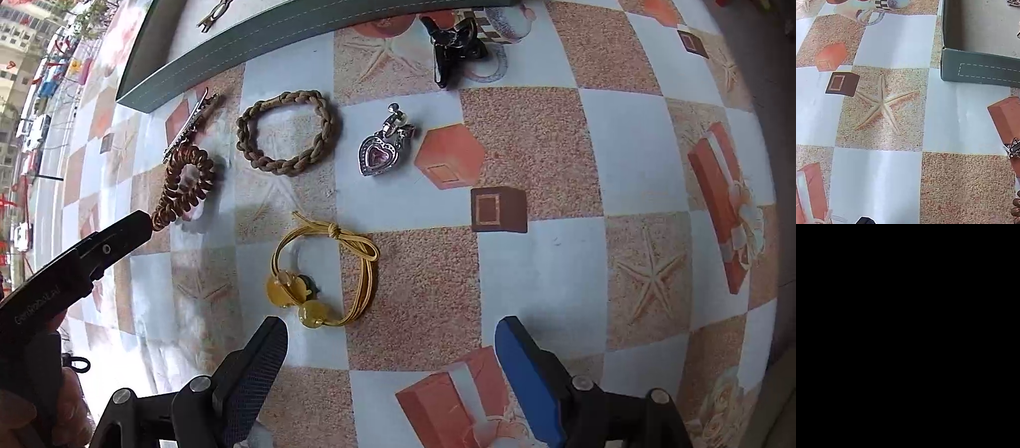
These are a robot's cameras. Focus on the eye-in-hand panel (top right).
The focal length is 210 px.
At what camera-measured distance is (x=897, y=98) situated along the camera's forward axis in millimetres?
156

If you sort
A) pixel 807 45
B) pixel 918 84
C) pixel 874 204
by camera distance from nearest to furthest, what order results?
pixel 874 204 < pixel 918 84 < pixel 807 45

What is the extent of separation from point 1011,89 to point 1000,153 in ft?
0.173

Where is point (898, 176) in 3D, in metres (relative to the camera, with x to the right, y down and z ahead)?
(-0.007, 0.041, 0.133)

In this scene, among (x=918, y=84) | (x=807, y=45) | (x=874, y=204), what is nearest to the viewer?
(x=874, y=204)

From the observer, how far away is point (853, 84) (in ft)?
0.533

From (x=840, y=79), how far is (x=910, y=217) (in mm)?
115

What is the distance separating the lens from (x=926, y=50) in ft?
0.566

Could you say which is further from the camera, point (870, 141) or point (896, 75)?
point (896, 75)

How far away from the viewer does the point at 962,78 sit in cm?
15.1

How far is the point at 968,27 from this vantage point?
177 mm

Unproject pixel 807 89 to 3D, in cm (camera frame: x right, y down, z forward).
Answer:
(-8.4, -2.2, 16.4)

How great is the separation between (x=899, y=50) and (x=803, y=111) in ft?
0.297

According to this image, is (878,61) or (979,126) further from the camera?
(878,61)

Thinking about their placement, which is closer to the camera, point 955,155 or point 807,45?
point 955,155

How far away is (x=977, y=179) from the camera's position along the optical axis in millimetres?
126

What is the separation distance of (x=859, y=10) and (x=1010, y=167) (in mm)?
199

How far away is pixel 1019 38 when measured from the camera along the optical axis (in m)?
0.167

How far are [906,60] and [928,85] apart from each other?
1.21 inches

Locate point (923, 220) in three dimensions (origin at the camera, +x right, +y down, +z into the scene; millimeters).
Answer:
(7, 66, 119)

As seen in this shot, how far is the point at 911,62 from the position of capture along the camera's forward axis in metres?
0.168

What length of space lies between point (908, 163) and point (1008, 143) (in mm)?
69

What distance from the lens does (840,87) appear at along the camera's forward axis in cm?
16.2
